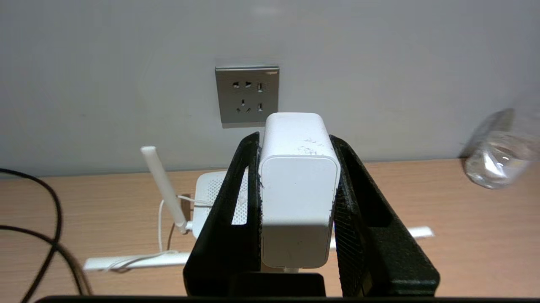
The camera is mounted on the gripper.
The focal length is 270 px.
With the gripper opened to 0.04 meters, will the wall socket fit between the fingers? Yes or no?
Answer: No.
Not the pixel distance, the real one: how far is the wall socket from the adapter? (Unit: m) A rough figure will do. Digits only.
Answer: 0.30
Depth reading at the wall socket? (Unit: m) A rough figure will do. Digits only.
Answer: 0.37
